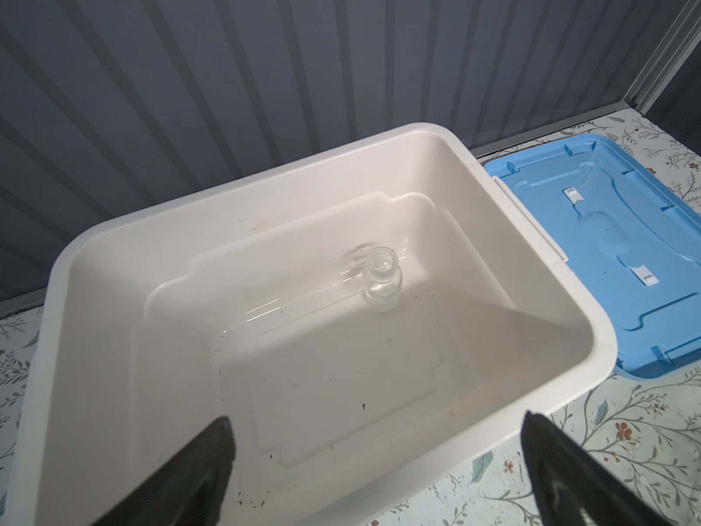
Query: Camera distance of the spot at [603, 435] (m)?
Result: 0.273 metres
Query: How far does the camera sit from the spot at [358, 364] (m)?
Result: 0.334 metres
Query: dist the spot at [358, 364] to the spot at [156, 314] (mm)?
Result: 202 millimetres
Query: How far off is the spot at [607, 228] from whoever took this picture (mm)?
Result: 381 millimetres
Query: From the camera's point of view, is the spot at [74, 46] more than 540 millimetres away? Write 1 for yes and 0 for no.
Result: 0
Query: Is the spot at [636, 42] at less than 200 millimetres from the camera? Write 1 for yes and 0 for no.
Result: 0
